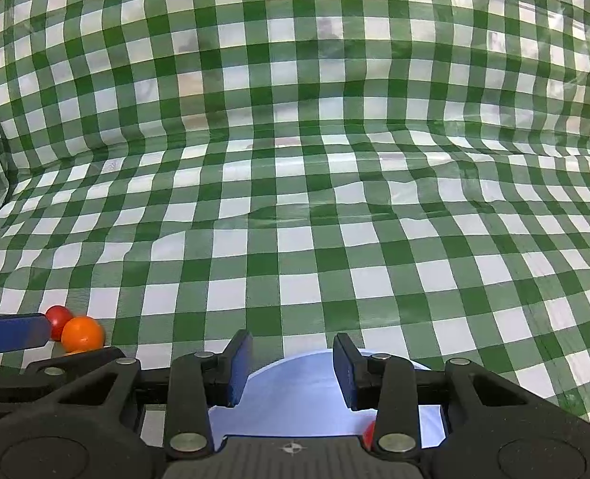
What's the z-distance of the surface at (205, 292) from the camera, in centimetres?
29.0cm
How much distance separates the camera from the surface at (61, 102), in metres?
0.391m
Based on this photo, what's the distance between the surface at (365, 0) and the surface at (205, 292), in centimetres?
39.1cm
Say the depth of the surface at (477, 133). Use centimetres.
45.6cm
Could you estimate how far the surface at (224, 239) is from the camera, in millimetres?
332mm
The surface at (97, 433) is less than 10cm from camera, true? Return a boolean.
true
